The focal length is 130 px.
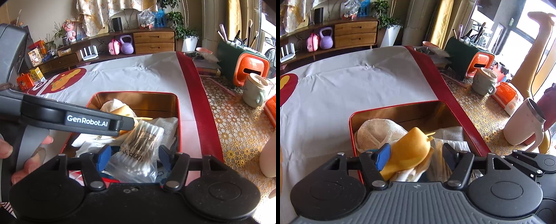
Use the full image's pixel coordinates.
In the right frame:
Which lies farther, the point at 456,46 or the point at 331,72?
the point at 456,46

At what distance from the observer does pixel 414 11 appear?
48.12 inches

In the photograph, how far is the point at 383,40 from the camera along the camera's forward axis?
4.560 feet

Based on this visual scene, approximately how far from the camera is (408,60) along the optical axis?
0.384 m

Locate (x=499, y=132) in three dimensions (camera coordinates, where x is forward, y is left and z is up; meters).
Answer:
(0.334, -0.251, -0.055)

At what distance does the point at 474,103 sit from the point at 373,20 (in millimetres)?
1424

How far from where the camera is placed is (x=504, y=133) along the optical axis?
0.326 meters

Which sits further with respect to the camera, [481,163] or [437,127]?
[437,127]

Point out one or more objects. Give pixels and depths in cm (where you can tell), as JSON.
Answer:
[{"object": "white mesh cloth", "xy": [376, 133]}, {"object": "soft yellow-orange cloth", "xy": [411, 149], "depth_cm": 12.6}]

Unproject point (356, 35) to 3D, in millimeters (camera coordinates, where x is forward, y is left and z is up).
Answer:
(1143, 683, 901)

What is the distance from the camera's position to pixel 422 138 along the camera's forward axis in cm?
13.4

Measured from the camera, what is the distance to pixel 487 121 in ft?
1.164

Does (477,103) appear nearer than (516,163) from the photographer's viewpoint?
No

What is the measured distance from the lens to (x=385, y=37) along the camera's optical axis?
1363 millimetres

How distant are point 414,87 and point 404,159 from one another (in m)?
0.266

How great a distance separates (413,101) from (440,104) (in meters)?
0.095

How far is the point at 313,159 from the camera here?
16.8 centimetres

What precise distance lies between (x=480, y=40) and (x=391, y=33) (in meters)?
1.381
